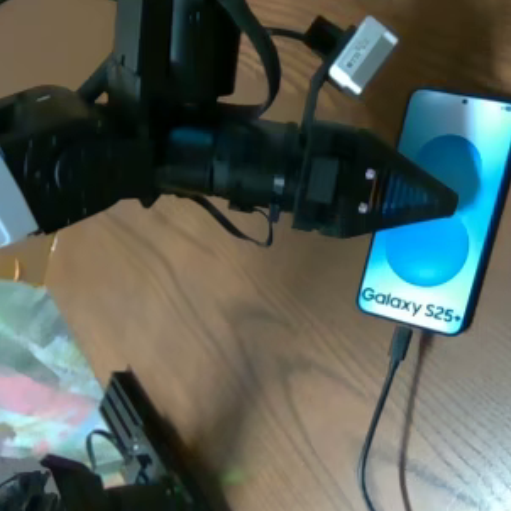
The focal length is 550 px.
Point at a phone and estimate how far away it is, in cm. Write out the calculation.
Pixel: (464, 127)
Opposite edges: (411, 323), (472, 94)
Apparent size = sqrt((472 - 411)^2 + (323 - 94)^2) = 237 px
Physical size: about 16.2 cm
Distance = focal length * physical size / apparent size = 550 * 16.2 / 237 = 37.6 cm
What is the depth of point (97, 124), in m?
0.29
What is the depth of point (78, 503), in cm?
45.9
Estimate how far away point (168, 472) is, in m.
0.56
